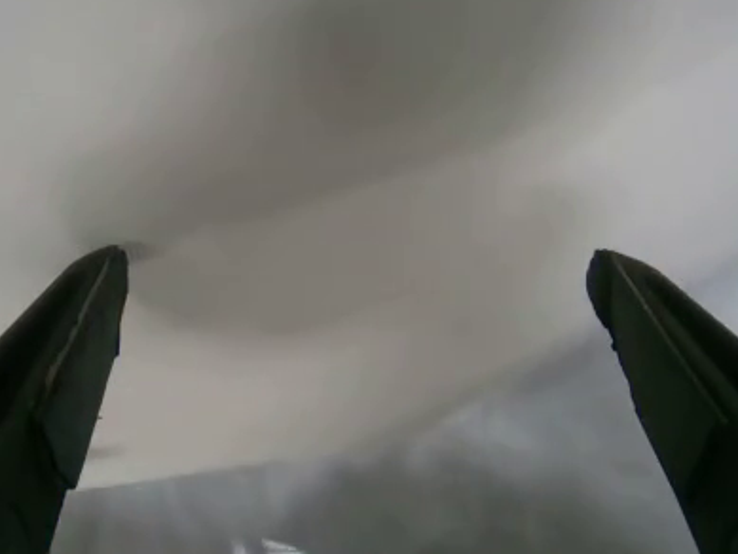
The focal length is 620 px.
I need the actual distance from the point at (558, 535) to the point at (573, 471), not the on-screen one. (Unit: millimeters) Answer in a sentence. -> In the real scene, the point at (558, 535) and the point at (573, 471) are separated by 69 millimetres, point to point.
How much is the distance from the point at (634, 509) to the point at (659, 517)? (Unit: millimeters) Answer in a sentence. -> A straight line from the point at (634, 509) to the point at (659, 517) would be 22 millimetres long.
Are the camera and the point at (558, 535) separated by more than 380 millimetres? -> yep
